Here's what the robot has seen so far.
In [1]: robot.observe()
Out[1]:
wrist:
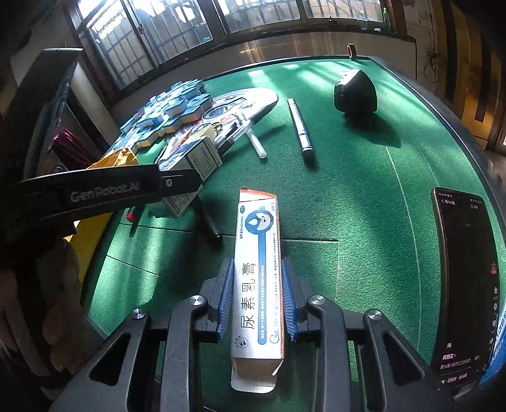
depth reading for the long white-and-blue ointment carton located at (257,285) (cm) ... 10
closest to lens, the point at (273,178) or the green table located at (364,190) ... green table located at (364,190)
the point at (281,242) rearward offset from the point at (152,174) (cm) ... 5
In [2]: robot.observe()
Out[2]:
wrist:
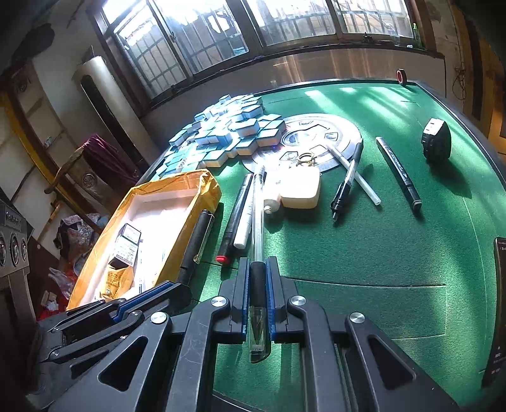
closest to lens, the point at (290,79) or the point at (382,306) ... point at (382,306)
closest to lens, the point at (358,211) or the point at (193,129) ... point at (358,211)
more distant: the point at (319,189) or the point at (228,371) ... point at (319,189)
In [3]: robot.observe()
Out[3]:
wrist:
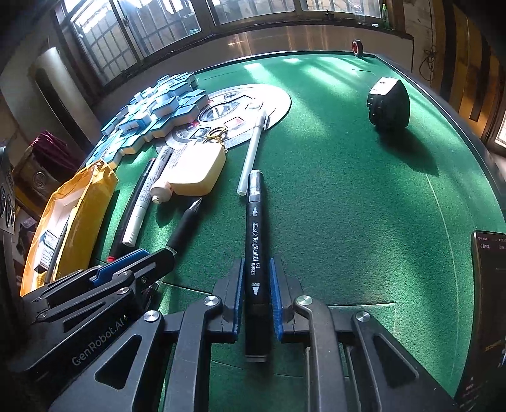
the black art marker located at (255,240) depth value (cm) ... 13
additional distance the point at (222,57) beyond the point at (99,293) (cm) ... 94
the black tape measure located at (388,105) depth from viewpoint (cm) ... 15
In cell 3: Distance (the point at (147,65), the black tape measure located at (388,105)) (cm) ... 171
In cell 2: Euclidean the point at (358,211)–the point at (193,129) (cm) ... 46
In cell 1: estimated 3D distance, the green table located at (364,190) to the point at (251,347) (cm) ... 15
